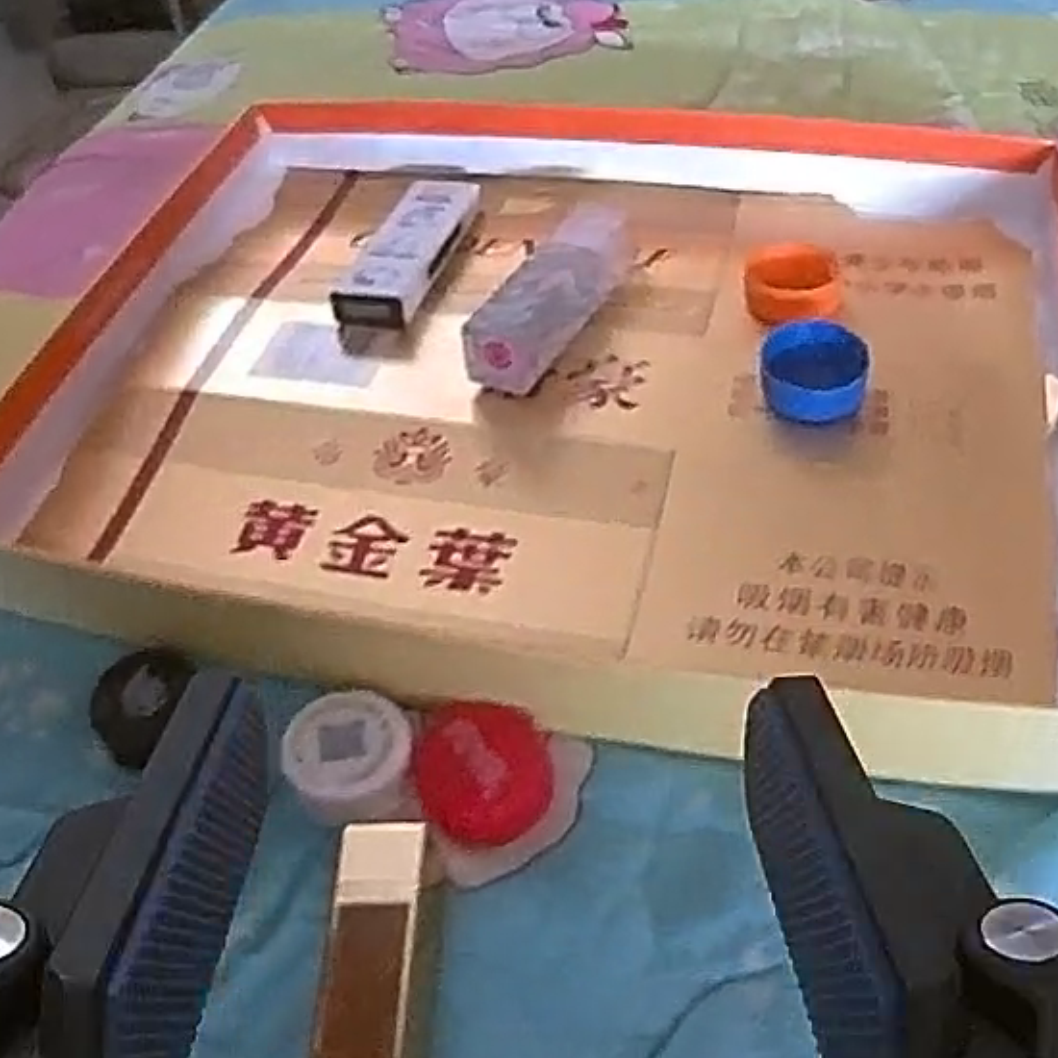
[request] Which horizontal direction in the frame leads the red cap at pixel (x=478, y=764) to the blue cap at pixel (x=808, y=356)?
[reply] Right.
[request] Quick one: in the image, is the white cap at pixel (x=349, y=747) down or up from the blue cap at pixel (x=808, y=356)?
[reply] Down.
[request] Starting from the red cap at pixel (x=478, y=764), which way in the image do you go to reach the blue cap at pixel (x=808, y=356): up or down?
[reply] Up.
